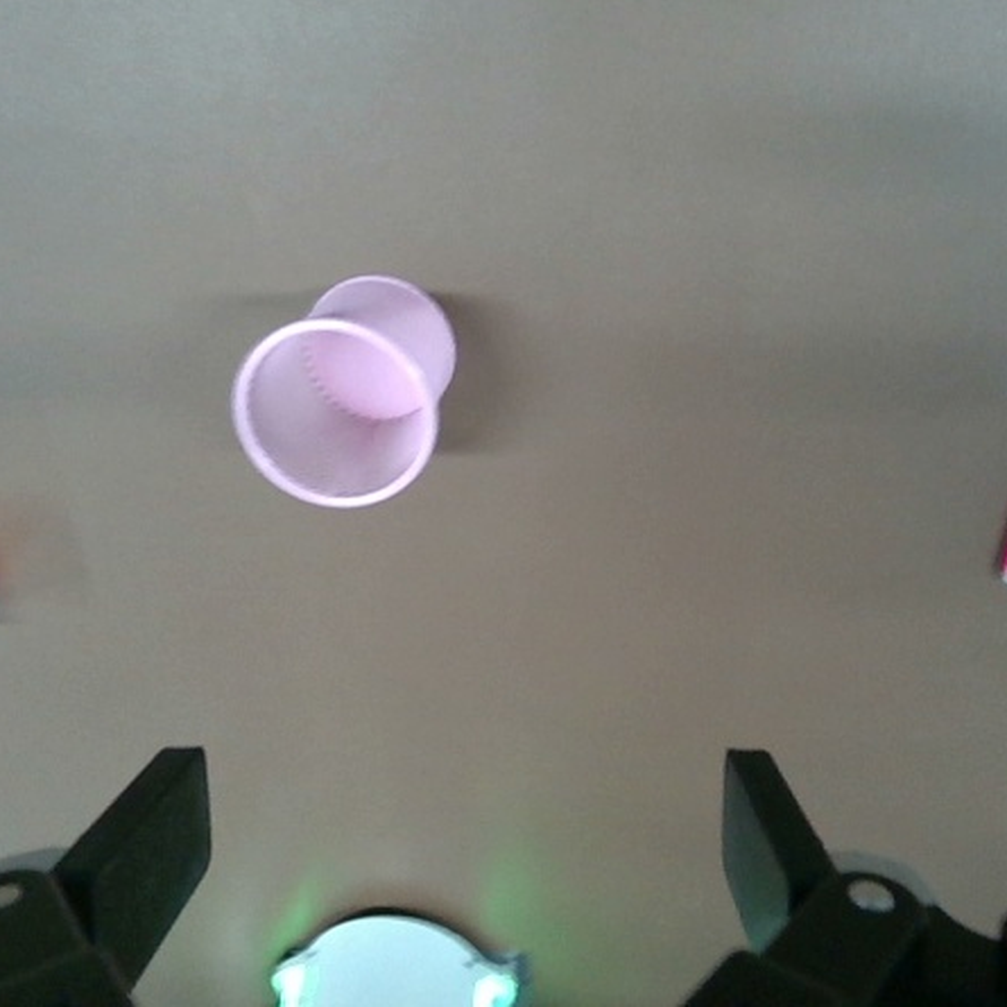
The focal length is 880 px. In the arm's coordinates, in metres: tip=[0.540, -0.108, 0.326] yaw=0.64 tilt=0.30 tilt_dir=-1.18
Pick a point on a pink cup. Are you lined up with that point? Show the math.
Pink cup: at (340, 394)
Spot straight below the gripper: (547, 363)
Offset right in the image ≈ -0.113 m
Offset up in the image ≈ -0.016 m
Image right, in the arm's axes = (cos(yaw), sin(yaw)) = (cos(0.64), sin(0.64)) = (0.802, 0.597)
Image up, in the arm's axes = (-sin(yaw), cos(yaw)) = (-0.597, 0.802)
Move = offset right * image right + offset up * image up = -0.113 * (0.802, 0.597) + (-0.016) * (-0.597, 0.802) = (-0.081, -0.080) m
New position = tip + move = (0.540, -0.108) + (-0.081, -0.080) = (0.459, -0.188) m
Distance to move = sqrt((-0.081)^2 + (-0.080)^2) = 0.114 m
Lined up (within 0.02 m)? 0.114 >= 0.02, so no
